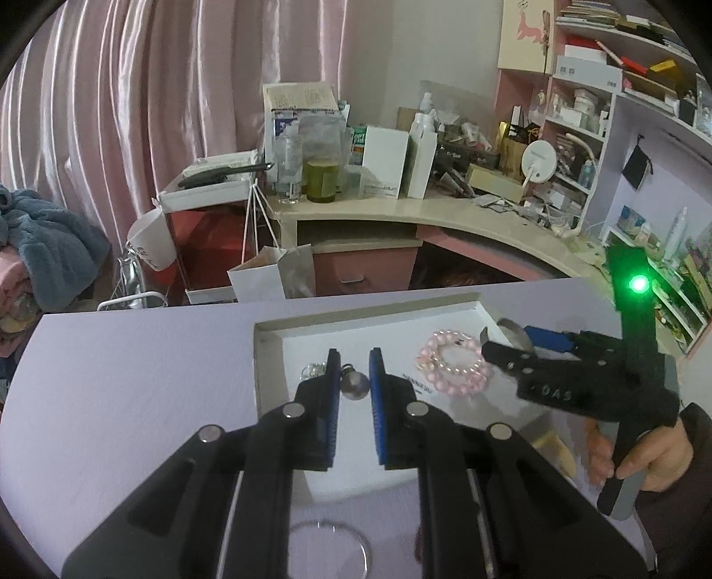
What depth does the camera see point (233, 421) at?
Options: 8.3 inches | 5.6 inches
8.3 inches
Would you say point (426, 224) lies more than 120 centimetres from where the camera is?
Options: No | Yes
No
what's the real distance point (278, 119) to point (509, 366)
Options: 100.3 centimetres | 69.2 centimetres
69.2 centimetres
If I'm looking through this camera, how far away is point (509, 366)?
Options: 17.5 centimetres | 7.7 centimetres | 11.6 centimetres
17.5 centimetres
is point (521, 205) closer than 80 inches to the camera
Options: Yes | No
Yes
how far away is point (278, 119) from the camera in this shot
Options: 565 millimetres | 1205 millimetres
565 millimetres
